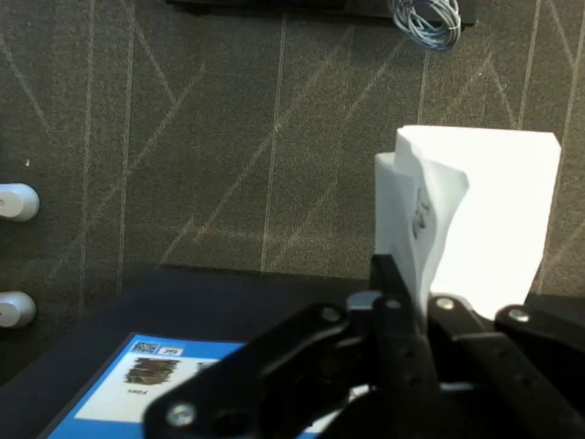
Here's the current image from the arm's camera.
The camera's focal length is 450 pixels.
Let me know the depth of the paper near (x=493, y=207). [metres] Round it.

0.12 m

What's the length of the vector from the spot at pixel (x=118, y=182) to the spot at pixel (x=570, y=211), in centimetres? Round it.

100 cm

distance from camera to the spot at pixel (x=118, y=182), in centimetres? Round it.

97 cm

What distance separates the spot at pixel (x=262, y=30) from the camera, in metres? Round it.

0.94 m

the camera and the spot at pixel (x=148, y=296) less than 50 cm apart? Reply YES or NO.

NO

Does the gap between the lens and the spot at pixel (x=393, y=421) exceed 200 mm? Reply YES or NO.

NO

